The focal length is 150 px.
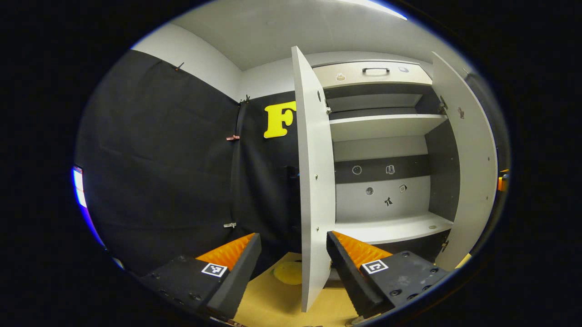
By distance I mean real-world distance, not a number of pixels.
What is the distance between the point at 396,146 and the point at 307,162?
0.625 metres

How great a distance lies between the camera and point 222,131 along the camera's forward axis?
0.966 meters

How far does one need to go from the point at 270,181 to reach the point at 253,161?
209 millimetres

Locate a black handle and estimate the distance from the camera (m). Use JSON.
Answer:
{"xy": [375, 70], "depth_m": 0.368}

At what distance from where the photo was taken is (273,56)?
4.699 feet

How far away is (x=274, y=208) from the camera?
3.204 ft

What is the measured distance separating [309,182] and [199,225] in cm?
86.3

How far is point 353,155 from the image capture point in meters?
0.664

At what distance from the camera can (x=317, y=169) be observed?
23.4 cm

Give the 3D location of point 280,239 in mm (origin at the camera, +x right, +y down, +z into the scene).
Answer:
(-75, 612, 945)

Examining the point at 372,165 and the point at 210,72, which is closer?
the point at 372,165

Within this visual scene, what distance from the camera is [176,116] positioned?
2.016ft

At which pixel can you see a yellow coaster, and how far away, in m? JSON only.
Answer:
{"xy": [288, 273], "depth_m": 0.527}

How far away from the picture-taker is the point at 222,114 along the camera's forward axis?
3.173 ft

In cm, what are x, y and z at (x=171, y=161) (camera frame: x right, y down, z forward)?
(-64.6, -2.4, 59.6)

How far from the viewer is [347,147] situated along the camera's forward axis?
0.679m

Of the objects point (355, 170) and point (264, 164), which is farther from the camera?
point (264, 164)

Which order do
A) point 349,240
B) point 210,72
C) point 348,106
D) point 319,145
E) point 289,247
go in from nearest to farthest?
point 349,240
point 319,145
point 348,106
point 289,247
point 210,72

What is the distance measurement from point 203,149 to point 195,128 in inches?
6.62
